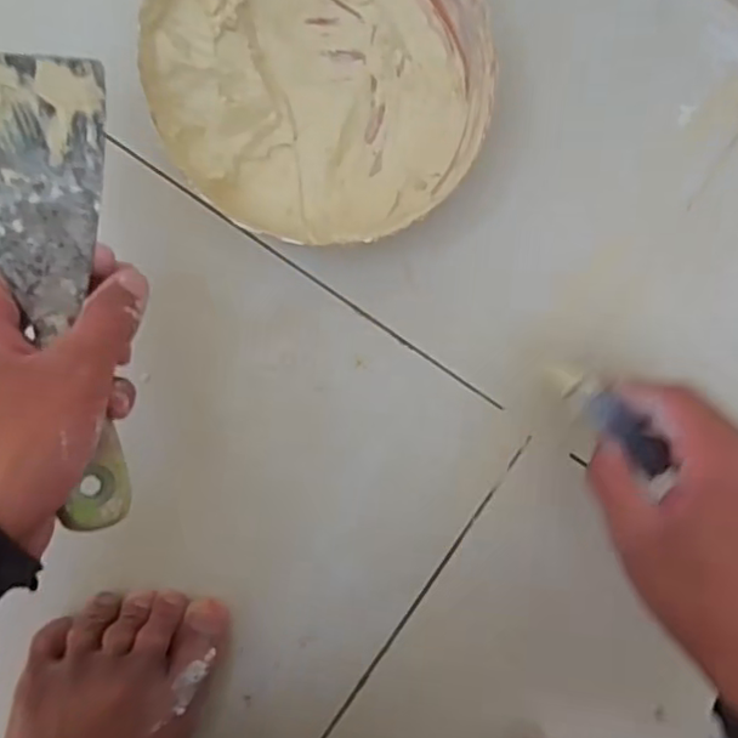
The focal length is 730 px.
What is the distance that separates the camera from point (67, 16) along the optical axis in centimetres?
41.7

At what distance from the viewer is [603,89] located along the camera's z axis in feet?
1.39

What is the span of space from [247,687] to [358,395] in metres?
0.18

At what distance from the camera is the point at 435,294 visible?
16.77 inches

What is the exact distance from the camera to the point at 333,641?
428 mm

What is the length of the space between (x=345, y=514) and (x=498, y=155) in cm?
23.0

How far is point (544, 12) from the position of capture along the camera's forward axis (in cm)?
41.8

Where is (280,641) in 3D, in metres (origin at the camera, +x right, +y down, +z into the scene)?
(-0.051, 0.158, 0.429)

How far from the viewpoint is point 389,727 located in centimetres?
42.7

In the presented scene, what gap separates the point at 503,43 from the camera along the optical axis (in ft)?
1.38

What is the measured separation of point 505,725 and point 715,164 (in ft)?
1.15

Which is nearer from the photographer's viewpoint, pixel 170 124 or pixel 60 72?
pixel 60 72

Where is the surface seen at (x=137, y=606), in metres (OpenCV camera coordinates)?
(-0.128, 0.132, 0.414)

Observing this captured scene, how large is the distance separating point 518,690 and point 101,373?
30.0 cm

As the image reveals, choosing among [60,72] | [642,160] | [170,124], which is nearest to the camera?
[60,72]

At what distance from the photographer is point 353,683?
42.8cm

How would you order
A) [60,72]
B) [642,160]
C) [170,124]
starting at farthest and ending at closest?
[642,160]
[170,124]
[60,72]

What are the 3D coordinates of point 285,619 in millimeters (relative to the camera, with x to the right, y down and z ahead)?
(-48, 145, 427)

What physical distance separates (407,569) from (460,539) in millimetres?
36

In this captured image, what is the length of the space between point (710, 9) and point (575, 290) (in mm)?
179

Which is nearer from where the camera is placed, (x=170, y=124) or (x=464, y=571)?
(x=170, y=124)

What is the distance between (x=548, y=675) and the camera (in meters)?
0.43
